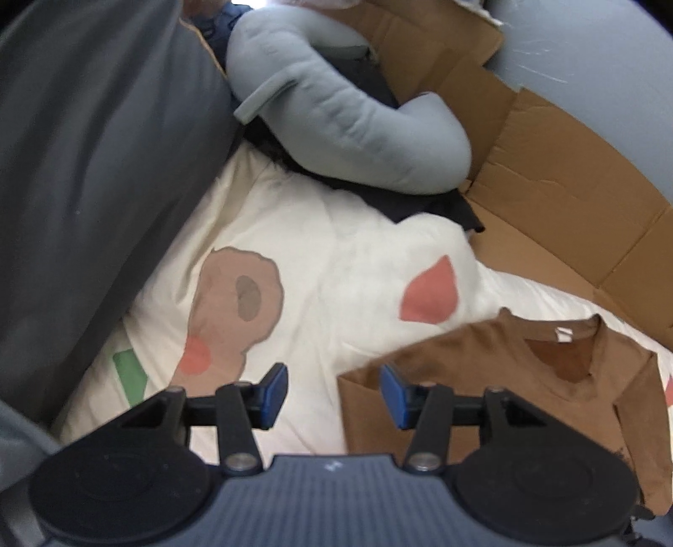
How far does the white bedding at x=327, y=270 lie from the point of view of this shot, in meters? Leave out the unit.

0.245

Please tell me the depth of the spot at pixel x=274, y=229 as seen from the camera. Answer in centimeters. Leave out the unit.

25.1

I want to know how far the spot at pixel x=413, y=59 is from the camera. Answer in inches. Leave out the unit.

12.4

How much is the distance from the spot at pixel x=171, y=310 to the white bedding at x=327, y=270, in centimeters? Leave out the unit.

13.0

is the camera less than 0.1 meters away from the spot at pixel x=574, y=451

yep

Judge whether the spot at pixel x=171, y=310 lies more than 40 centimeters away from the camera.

nope

